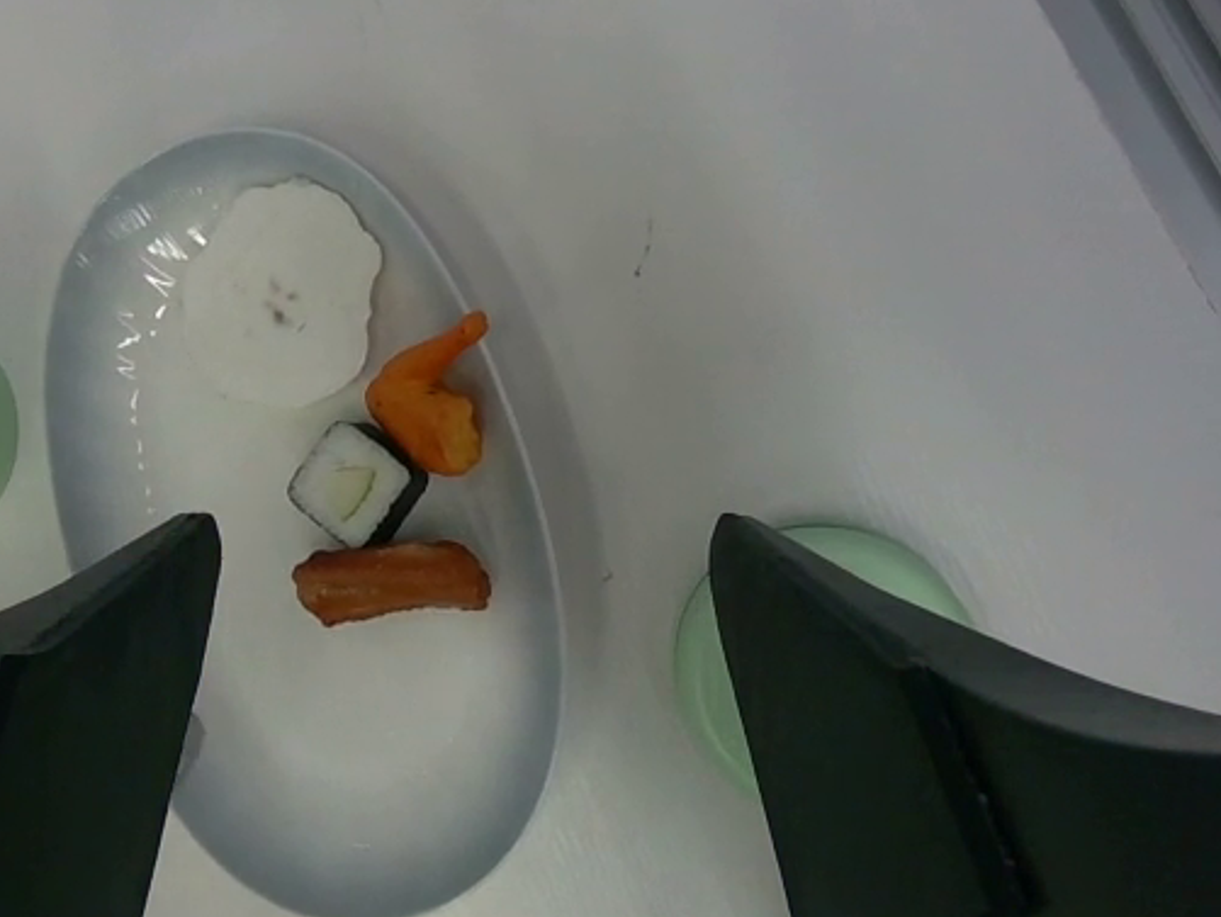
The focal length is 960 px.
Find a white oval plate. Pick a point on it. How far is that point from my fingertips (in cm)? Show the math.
Where the fingertips would meet: pixel (460, 538), depth ≈ 14.9 cm
White oval plate: pixel (368, 774), depth ≈ 38.5 cm
Ahead = object depth - fingertip depth = 38.5 - 14.9 = 23.6 cm
Right of the fingertips ≈ -4.0 cm
Down from the fingertips ≈ 12.7 cm
Total distance = sqrt(ahead^2 + right^2 + down^2) = sqrt(23.6^2 + (-4.0)^2 + 12.7^2) = 27.1 cm
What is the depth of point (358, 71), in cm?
41.3
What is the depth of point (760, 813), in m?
0.36
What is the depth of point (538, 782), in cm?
34.7
